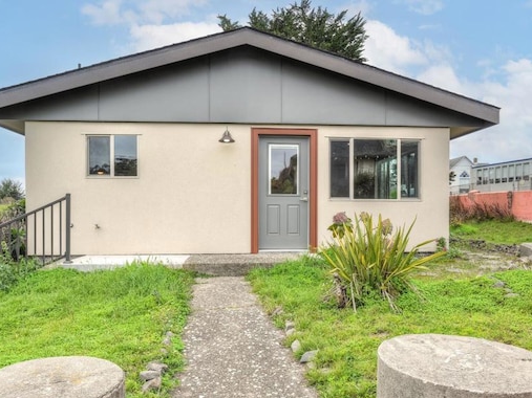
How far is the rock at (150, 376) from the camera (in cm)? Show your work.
Edges: (139, 377), (161, 372)
True size ≈ 15.2 cm
Size in pixels = √((161 - 139)² + (377 - 372)²) = 23 px
Focal length ≈ 420 px
Distance = focal length · true size / size in pixels = 420 · 15.2 / 23 = 277.6 cm
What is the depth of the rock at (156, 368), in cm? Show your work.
Edges: (147, 364), (167, 370)
True size ≈ 15.1 cm
Size in pixels = √((167 - 147)² + (370 - 364)²) = 21 px
Distance = focal length · true size / size in pixels = 420 · 15.1 / 21 = 302.0 cm
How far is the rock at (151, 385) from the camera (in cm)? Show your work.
Edges: (142, 385), (161, 383)
True size ≈ 13.2 cm
Size in pixels = √((161 - 142)² + (385 - 383)²) = 19 px
Distance = focal length · true size / size in pixels = 420 · 13.2 / 19 = 291.8 cm
